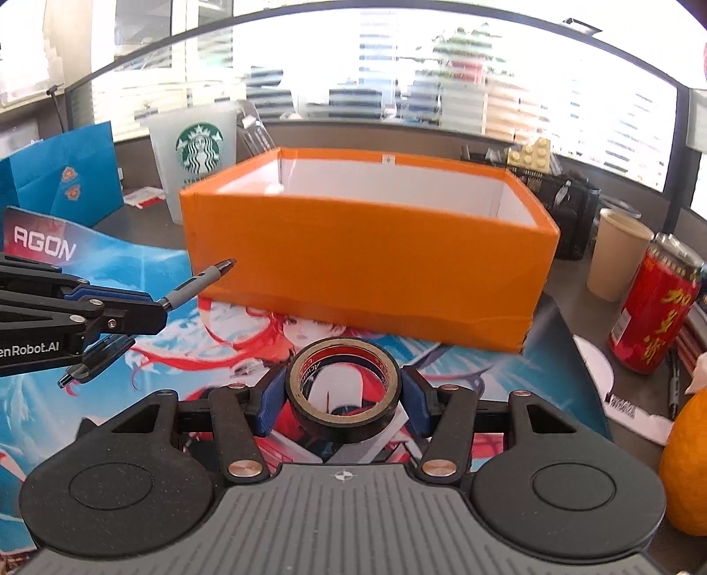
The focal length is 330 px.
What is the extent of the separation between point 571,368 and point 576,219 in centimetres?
24.0

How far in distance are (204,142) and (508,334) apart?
1.370ft

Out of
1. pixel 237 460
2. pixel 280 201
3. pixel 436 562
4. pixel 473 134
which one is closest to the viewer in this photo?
pixel 436 562

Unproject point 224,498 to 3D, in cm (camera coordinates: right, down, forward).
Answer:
(-1.9, 3.4, 4.5)

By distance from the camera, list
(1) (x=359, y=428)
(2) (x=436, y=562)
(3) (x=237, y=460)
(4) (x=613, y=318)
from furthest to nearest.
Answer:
(4) (x=613, y=318)
(1) (x=359, y=428)
(3) (x=237, y=460)
(2) (x=436, y=562)

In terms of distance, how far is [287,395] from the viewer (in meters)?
0.13

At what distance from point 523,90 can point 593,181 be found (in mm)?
181

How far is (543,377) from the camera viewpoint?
20.7cm

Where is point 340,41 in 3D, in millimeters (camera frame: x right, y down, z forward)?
(0, -395, 409)

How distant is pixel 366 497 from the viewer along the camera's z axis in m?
0.05

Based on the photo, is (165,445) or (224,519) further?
(165,445)

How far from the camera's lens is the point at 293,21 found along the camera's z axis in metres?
0.40

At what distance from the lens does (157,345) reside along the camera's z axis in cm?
23.6

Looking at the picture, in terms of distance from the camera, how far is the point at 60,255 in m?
0.36

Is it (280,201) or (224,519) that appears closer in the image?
(224,519)

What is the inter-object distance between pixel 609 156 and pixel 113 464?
62.5 centimetres

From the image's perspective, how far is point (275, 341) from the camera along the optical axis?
24.5 centimetres

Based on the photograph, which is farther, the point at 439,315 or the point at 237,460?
the point at 439,315

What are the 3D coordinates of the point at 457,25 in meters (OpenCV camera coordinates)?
(0.173, -0.395, 0.344)

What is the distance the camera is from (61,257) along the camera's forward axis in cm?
35.9

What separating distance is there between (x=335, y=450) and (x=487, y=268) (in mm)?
143

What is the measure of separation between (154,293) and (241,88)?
0.42 meters

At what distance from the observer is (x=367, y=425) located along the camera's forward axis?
0.412 feet
